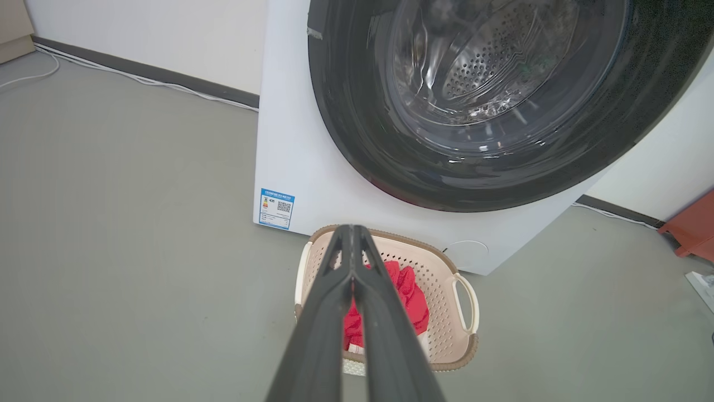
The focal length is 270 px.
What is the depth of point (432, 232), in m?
0.595
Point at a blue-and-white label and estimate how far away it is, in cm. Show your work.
Location: (276, 201)
Endpoints: (260, 206), (291, 212)
Apparent size = √((291 - 260)² + (212 - 206)²) = 32 px
True size ≈ 6.4 cm
Distance = focal length × true size / apparent size = 270 × 6.4 / 32 = 54.0 cm
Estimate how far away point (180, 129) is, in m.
0.815
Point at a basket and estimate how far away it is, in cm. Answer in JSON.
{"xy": [452, 339], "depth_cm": 45.6}
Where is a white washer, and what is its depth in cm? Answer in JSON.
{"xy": [313, 194], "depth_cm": 53.4}
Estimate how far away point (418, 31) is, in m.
0.362
